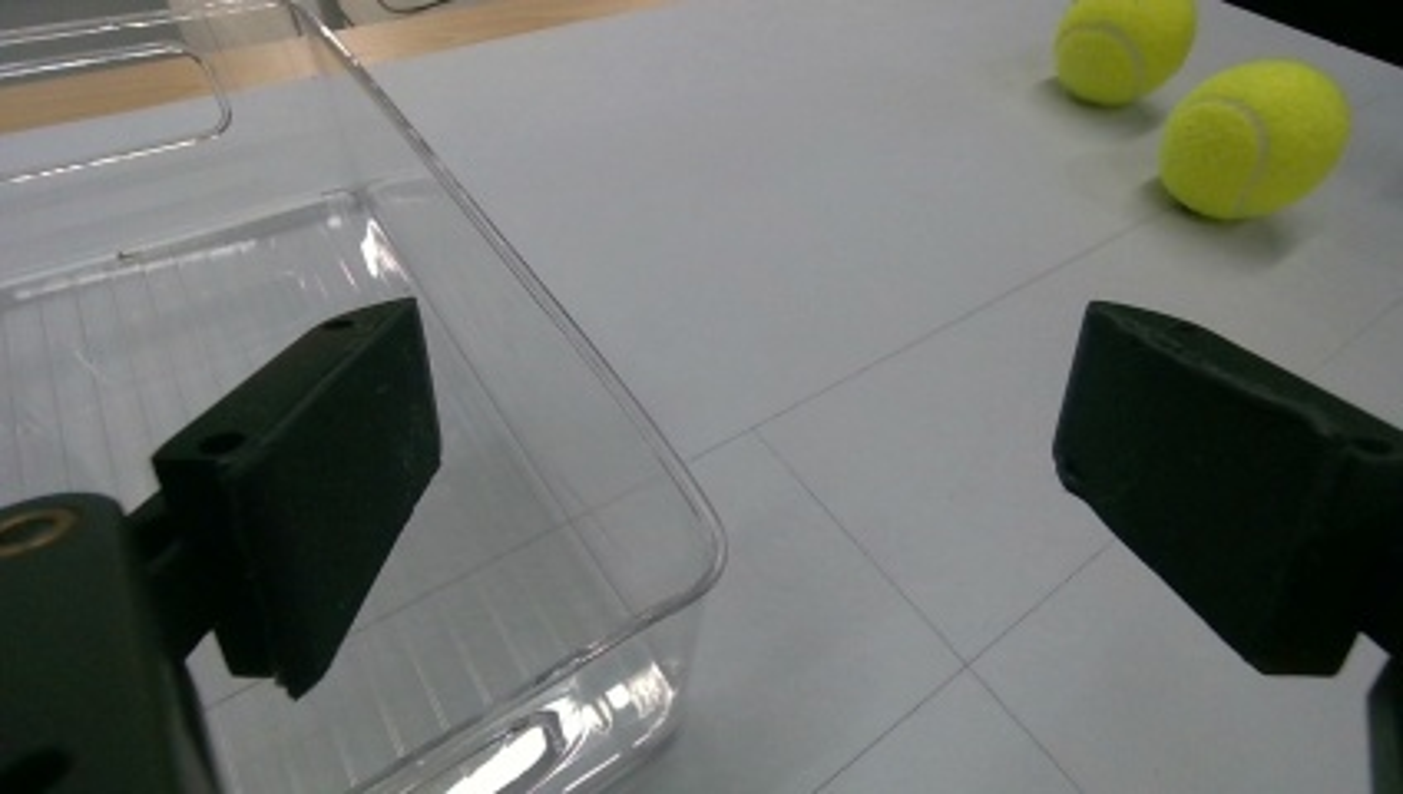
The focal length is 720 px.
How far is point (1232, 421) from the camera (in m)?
0.070
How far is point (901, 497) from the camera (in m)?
0.214
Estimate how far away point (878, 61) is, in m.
0.419
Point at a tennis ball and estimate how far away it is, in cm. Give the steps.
Location: (1255, 140)
Opposite edges: (1254, 64), (1254, 216)
Apparent size = 216 - 64 = 152 px
Real size ≈ 6.3 cm
Distance = focal length * real size / apparent size = 720 * 6.3 / 152 = 29.8 cm
